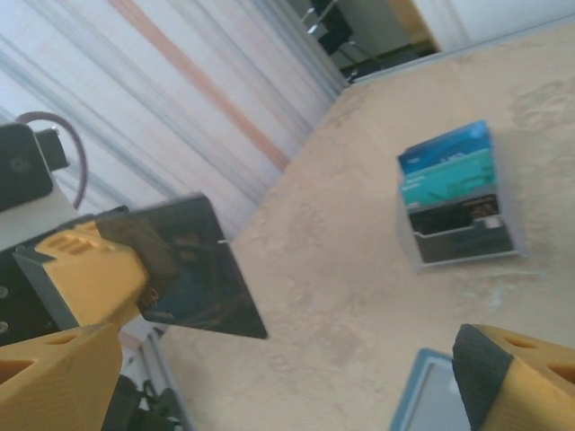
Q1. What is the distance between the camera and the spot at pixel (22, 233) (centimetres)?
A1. I'd say 18.8 centimetres.

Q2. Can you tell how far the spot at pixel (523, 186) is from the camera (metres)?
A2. That's 0.356 metres.

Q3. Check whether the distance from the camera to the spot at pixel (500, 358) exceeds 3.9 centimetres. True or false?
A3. true

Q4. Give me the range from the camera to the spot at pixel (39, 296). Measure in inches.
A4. Maybe 6.6 inches.

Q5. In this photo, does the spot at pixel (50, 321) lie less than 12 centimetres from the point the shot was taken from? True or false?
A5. false

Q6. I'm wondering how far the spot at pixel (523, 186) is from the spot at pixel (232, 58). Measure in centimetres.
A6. ~63.4 centimetres

